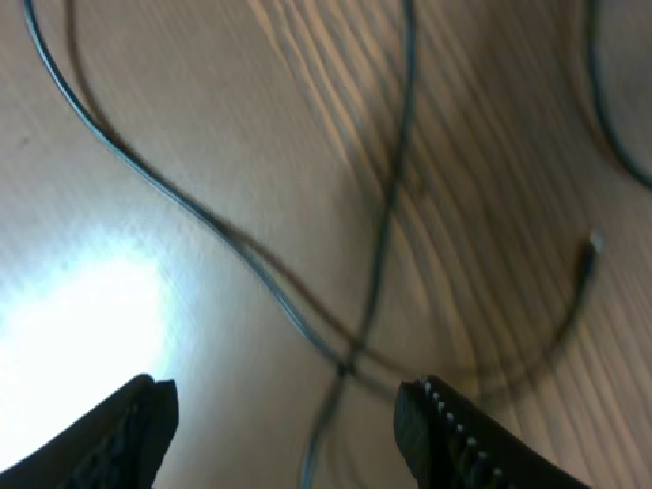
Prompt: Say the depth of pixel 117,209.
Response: Maybe 21.3 centimeters.

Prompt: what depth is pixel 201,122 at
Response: Looks like 21.3 centimeters.

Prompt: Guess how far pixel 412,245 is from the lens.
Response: 23.5 centimeters, roughly.

